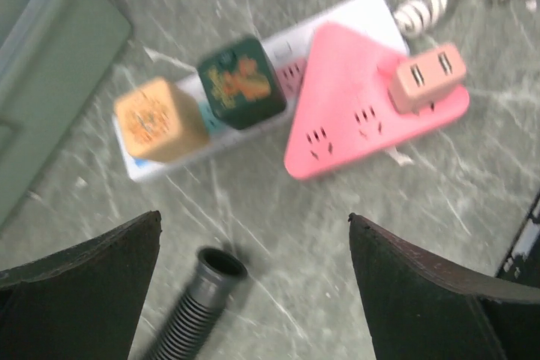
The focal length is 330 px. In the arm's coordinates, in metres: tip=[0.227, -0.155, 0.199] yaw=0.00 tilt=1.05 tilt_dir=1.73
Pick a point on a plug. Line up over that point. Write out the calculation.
Plug: pixel (430, 74)
Going straight down, the gripper lands at: (309, 224)
Gap right in the image ≈ 0.095 m
Gap up in the image ≈ 0.095 m
Image right, in the arm's axes = (cos(yaw), sin(yaw)) = (cos(0.00), sin(0.00)) = (1.000, 0.000)
Image up, in the arm's axes = (-sin(yaw), cos(yaw)) = (0.000, 1.000)
Move = gap right × image right + gap up × image up = 0.095 × (1.000, 0.000) + 0.095 × (0.000, 1.000) = (0.095, 0.095) m
Target = tip + move = (0.227, -0.155) + (0.095, 0.095) = (0.322, -0.060) m
Distance to move = √(0.095² + 0.095²) = 0.134 m
Lined up before the move (within 0.02 m)? 0.134 ≥ 0.02, so no
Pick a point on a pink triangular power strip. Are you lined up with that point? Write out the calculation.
Pink triangular power strip: pixel (348, 124)
Going straight down, the gripper lands at: (309, 224)
Gap right in the image ≈ 0.042 m
Gap up in the image ≈ 0.080 m
Image right, in the arm's axes = (cos(yaw), sin(yaw)) = (cos(0.00), sin(0.00)) = (1.000, 0.000)
Image up, in the arm's axes = (-sin(yaw), cos(yaw)) = (0.000, 1.000)
Move = gap right × image right + gap up × image up = 0.042 × (1.000, 0.000) + 0.080 × (0.000, 1.000) = (0.042, 0.080) m
Target = tip + move = (0.227, -0.155) + (0.042, 0.080) = (0.269, -0.075) m
Distance to move = √(0.042² + 0.080²) = 0.090 m
Lined up (within 0.02 m)? 0.090 ≥ 0.02, so no
